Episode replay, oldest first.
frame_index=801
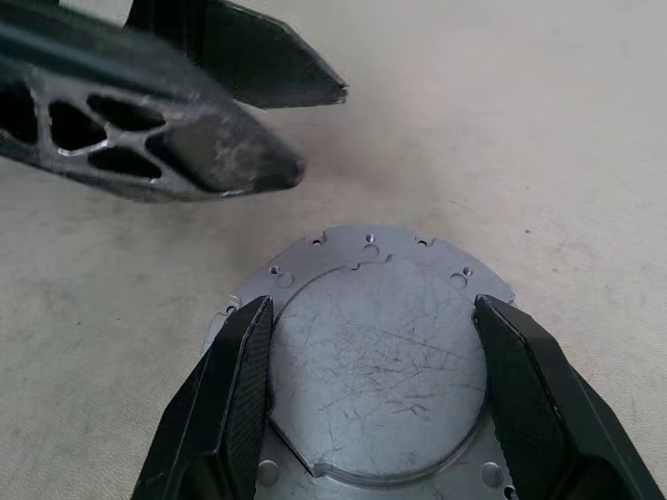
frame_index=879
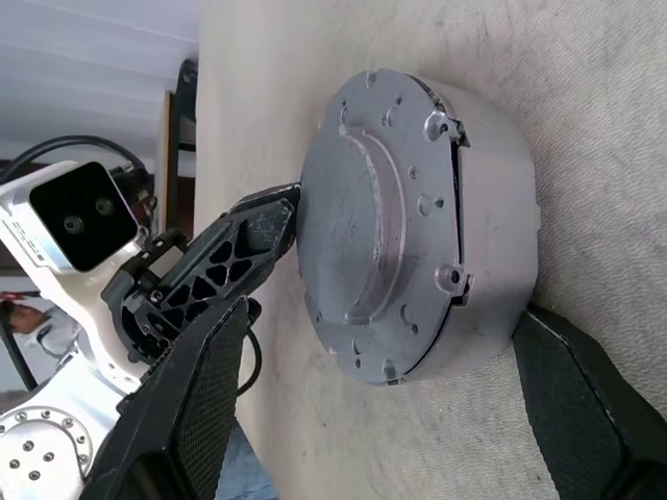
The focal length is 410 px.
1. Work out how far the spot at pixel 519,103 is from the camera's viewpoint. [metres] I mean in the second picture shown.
0.10 m
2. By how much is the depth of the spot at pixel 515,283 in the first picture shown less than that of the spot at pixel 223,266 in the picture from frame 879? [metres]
0.03 m
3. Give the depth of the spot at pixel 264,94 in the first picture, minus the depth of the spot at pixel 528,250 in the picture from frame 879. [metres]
0.05 m
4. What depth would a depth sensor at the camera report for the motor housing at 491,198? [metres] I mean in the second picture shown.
0.08 m
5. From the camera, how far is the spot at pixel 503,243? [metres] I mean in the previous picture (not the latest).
0.14 m
